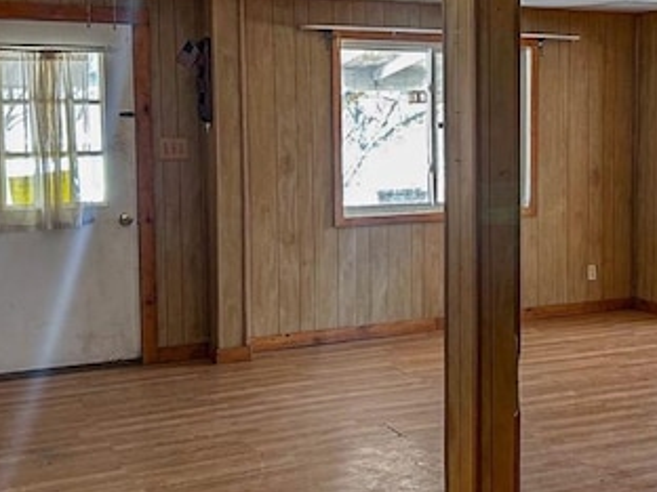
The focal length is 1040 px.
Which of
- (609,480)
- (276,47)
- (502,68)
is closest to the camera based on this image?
(502,68)

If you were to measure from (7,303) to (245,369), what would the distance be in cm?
139

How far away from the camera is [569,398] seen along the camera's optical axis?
18.0 feet

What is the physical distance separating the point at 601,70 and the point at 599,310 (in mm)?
1809

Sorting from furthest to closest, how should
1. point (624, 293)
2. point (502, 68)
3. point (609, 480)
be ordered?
1. point (624, 293)
2. point (609, 480)
3. point (502, 68)

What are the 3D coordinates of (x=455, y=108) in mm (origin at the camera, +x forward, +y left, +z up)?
(3465, -429, 465)

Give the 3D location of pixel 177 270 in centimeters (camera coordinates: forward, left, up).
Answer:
(652, 90, -14)

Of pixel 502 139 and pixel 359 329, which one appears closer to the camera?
pixel 502 139

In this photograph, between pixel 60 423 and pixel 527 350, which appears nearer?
pixel 60 423

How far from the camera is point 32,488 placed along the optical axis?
451 centimetres

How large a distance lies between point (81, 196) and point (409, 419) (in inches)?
94.1

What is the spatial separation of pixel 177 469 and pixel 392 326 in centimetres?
269

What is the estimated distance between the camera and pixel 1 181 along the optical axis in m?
6.05

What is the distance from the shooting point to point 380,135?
6974 millimetres

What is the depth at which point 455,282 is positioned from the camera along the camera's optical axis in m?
3.56

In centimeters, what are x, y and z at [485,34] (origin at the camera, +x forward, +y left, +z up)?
(333, -51, 69)

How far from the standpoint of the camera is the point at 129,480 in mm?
4549

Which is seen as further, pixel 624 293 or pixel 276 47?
pixel 624 293

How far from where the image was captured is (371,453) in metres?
4.76

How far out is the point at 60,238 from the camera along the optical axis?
624 centimetres

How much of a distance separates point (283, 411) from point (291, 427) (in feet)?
0.97

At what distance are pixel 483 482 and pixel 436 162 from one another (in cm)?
378

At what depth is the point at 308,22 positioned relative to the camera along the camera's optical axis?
21.7ft
